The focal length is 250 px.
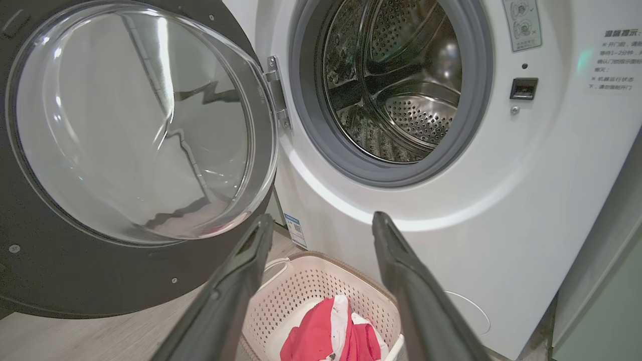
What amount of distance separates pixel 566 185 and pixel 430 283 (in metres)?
0.296

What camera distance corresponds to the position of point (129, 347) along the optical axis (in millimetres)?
590

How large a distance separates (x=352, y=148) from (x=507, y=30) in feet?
1.064

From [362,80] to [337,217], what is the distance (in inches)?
16.03

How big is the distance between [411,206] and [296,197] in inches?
11.99

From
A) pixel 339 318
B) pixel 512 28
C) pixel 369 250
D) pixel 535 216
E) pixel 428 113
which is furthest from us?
pixel 428 113

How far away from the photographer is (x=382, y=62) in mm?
685

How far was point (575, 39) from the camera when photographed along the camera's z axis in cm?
19.7

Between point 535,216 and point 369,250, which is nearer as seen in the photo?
point 535,216

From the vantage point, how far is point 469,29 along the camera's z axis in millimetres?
257

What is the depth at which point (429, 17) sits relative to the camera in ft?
1.908

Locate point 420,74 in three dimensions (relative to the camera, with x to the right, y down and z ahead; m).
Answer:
(0.271, -0.295, 0.662)

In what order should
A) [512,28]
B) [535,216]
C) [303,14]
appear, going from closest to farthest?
[512,28] → [535,216] → [303,14]

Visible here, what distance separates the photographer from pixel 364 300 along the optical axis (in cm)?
50.0

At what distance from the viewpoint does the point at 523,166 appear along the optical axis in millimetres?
278

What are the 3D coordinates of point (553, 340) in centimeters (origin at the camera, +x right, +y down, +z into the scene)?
(37.3, 25.1, 37.0)

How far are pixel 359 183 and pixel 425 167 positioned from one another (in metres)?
0.146

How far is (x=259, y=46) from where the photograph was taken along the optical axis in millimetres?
463

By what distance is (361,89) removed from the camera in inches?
27.83

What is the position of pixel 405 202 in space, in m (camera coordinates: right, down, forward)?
(0.150, 0.036, 0.434)

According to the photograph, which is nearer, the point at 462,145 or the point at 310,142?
the point at 462,145

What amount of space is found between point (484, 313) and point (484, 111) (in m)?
0.344

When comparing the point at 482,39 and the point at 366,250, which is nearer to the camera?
the point at 482,39
